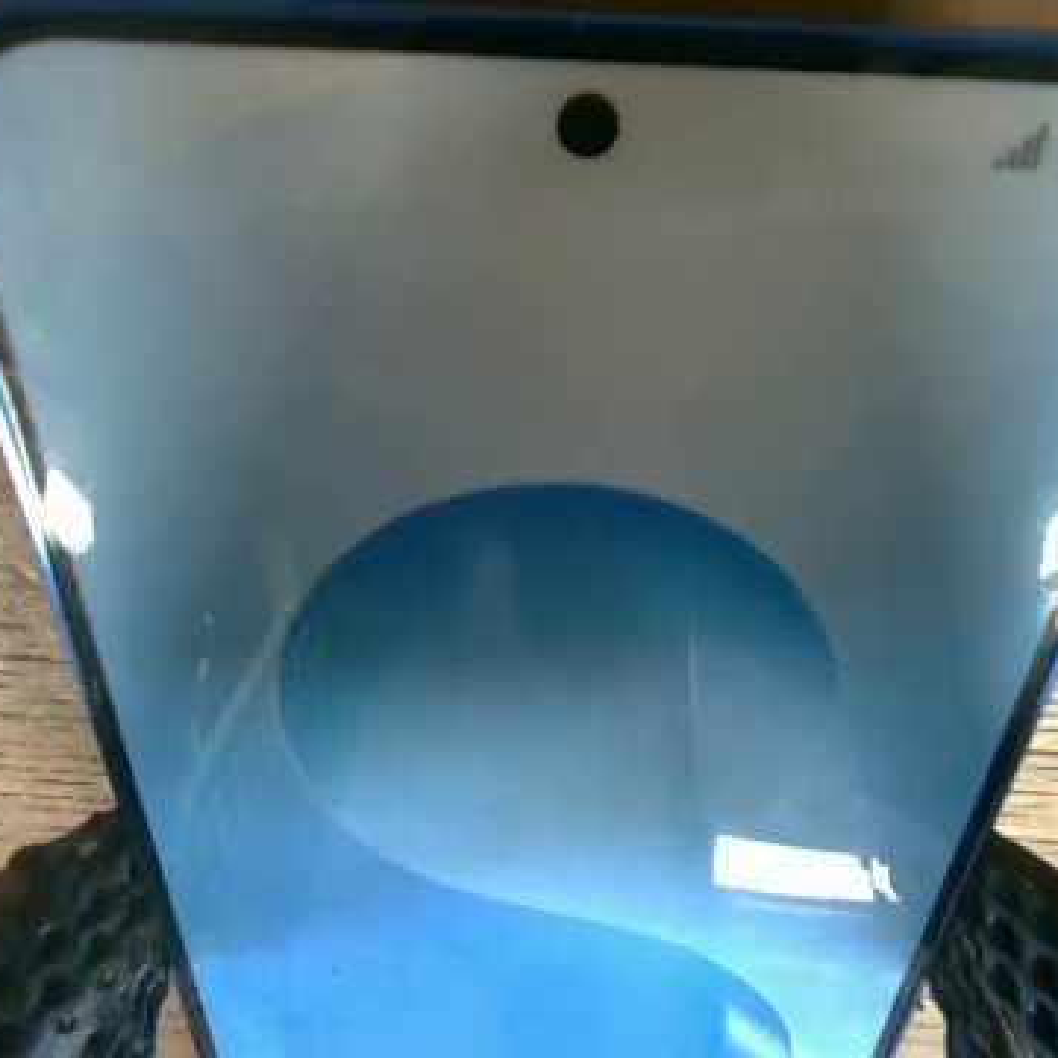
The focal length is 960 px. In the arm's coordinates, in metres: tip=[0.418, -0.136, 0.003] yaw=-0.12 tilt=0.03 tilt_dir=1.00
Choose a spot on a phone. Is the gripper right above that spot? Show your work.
Phone: pixel (583, 357)
Where the gripper would land: (559, 868)
Error right in the picture: about 0.002 m
Error up in the picture: about 0.054 m
Picture right, in the arm's axes = (cos(yaw), sin(yaw)) = (cos(-0.12), sin(-0.12)) = (0.993, -0.120)
Picture up, in the arm's axes = (-sin(yaw), cos(yaw)) = (0.120, 0.993)
Move = error right * picture right + error up * picture up = 0.002 * (0.993, -0.120) + 0.054 * (0.120, 0.993) = (0.008, 0.053) m
New position = tip + move = (0.418, -0.136) + (0.008, 0.053) = (0.426, -0.083) m
Distance to move = sqrt(0.008^2 + 0.053^2) = 0.054 m
Lined up (within 0.02 m)? 0.054 >= 0.02, so no
